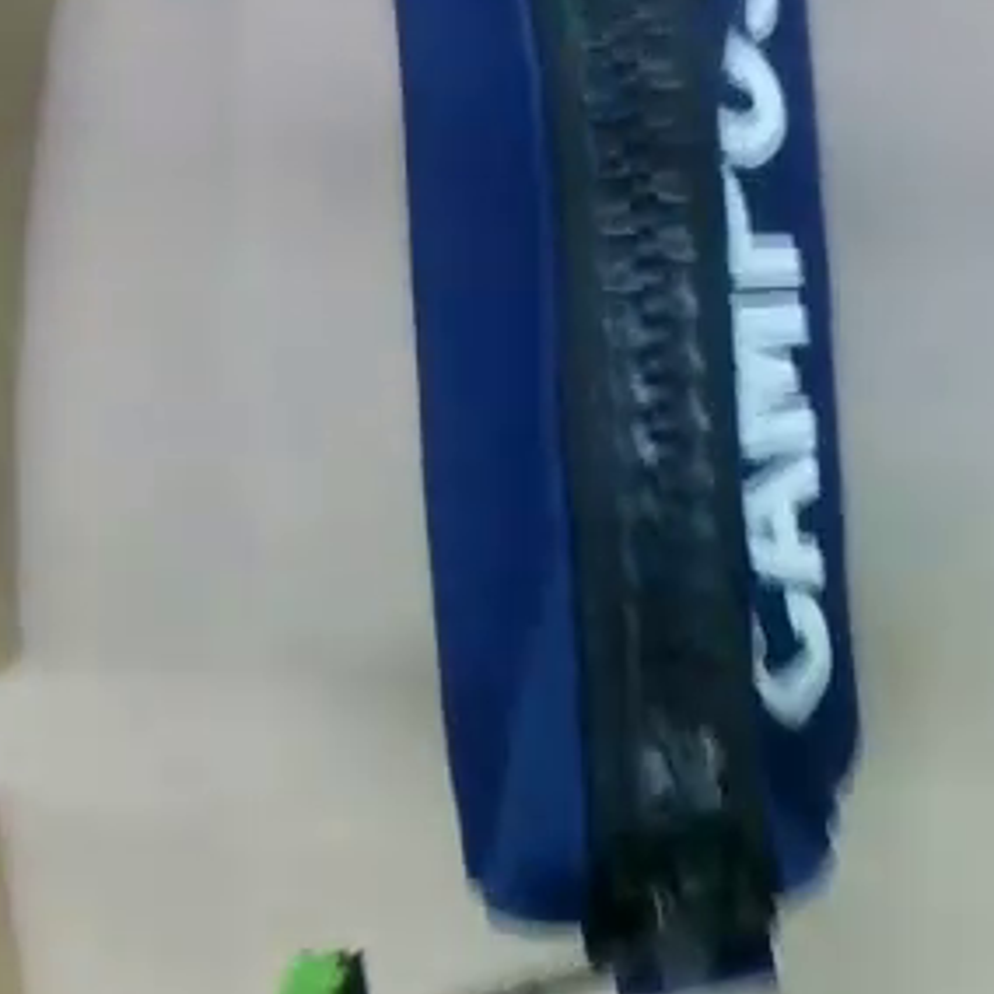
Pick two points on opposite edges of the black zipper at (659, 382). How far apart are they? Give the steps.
Physical size ≈ 2.5 cm
Endpoints: (562, 389), (733, 377)
Size in pixels = √((733 − 562)² + (389 − 377)²) = 171 px
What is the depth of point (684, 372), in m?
0.175
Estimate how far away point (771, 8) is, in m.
0.225
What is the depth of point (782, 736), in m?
0.235
